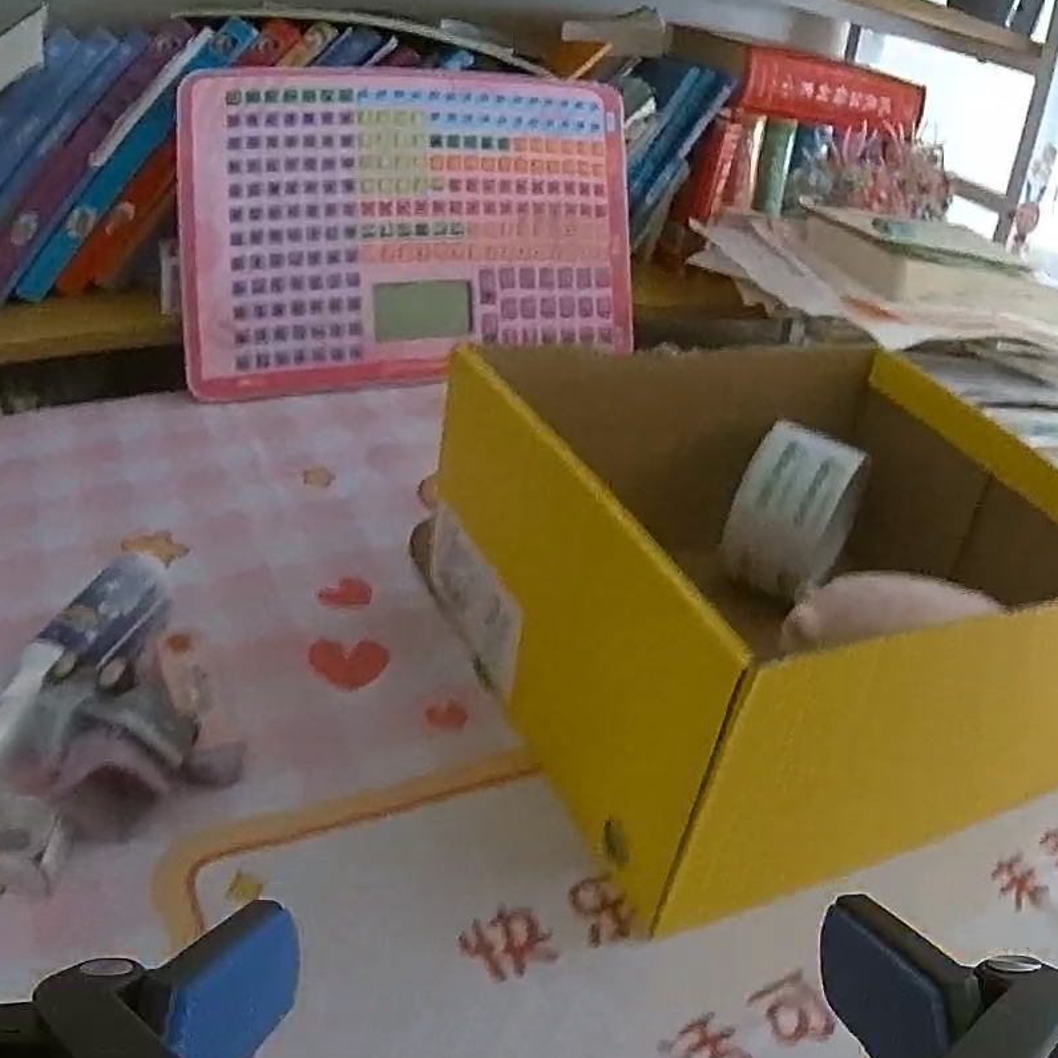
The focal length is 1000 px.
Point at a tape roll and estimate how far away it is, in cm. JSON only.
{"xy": [794, 516], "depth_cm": 43.3}
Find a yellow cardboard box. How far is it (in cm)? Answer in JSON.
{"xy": [734, 774], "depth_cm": 27.2}
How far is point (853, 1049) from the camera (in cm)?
29.5
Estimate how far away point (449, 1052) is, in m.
0.277
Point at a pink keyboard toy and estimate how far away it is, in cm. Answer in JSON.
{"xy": [364, 221], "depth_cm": 58.1}
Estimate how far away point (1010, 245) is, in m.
0.799
